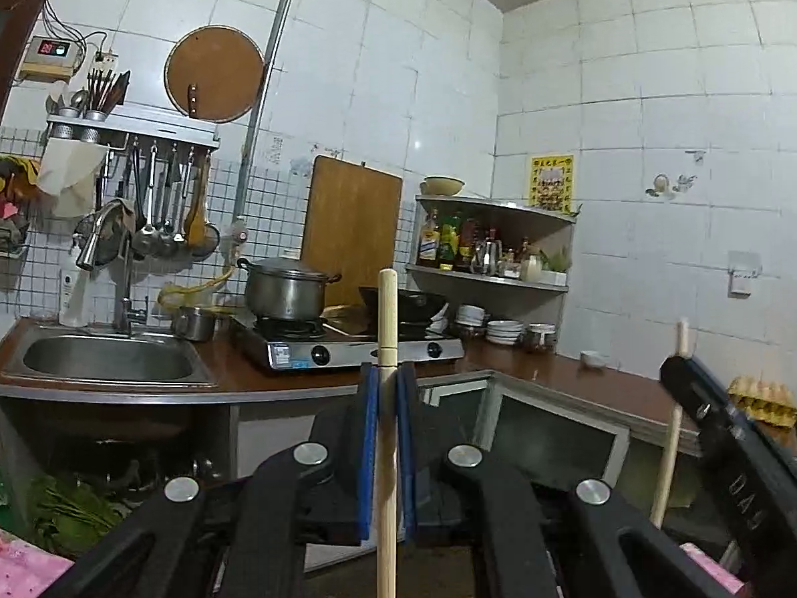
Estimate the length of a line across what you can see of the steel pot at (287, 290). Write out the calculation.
True size ≈ 17.5 cm
Edges: (283, 320), (290, 259)
Apparent size = √((290 - 283)² + (320 - 259)²) = 61 px
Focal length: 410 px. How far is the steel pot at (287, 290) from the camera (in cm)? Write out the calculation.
Depth = focal length · true size / apparent size = 410 · 17.5 / 61 = 117.6 cm
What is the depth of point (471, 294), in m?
2.046
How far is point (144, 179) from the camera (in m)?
1.097
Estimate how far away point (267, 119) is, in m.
1.398
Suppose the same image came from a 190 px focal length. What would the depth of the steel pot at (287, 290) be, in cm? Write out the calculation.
Depth = focal length · true size / apparent size = 190 · 17.5 / 61 = 54.5 cm
